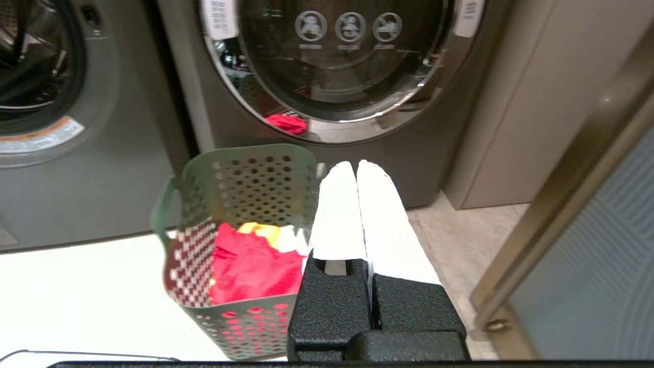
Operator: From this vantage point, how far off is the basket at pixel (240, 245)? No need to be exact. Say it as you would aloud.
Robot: seven hundred seventy millimetres
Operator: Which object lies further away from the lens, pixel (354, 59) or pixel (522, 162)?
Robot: pixel (522, 162)
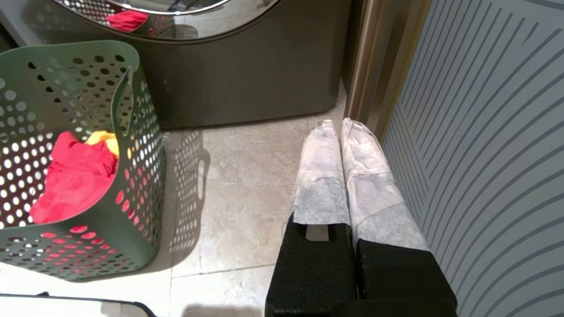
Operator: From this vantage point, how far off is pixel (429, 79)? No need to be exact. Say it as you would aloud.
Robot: three hundred eighteen millimetres
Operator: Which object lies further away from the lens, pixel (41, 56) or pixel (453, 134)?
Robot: pixel (41, 56)
